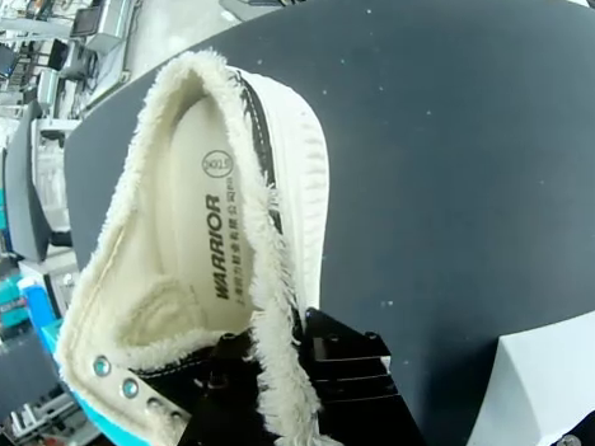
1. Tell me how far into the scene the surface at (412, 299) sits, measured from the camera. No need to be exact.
approx. 9 inches
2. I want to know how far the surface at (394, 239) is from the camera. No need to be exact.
approx. 9 inches
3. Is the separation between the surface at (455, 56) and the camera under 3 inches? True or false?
false
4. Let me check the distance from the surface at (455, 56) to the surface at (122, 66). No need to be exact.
approx. 74 inches
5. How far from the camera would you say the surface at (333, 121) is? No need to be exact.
approx. 9 inches
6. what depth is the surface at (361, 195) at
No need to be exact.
approx. 9 inches
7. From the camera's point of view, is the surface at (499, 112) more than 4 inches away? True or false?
true
